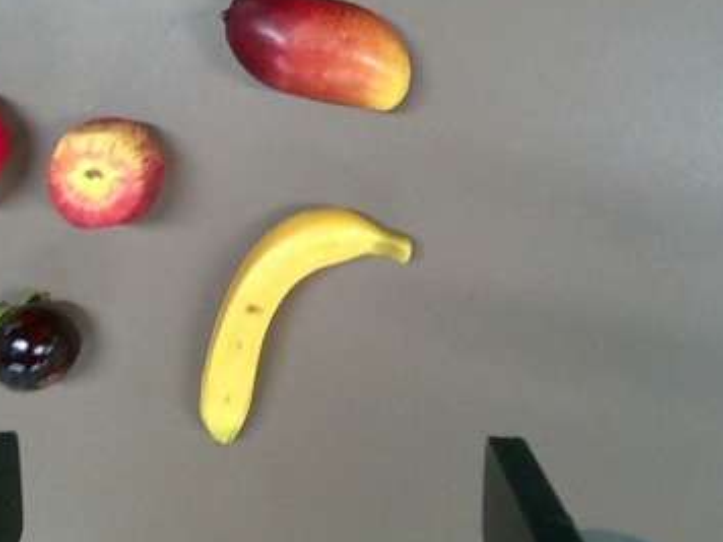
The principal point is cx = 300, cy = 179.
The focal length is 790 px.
Q: Please provide the camera-relative position of the small red-yellow apple as an (x, y, z) triple in cm, using the convention x right, y down, z forward.
A: (-11.9, -0.4, 48.3)
Q: If the camera's axes are x right, y down, z forward, what are the coordinates of the red-yellow mango relative to the camera, in cm?
A: (1.1, -7.9, 47.2)
Q: Identify the banana and give its position relative to the camera as x, y, z in cm, using the axes x right, y down, z forward.
A: (-3.4, 8.4, 51.1)
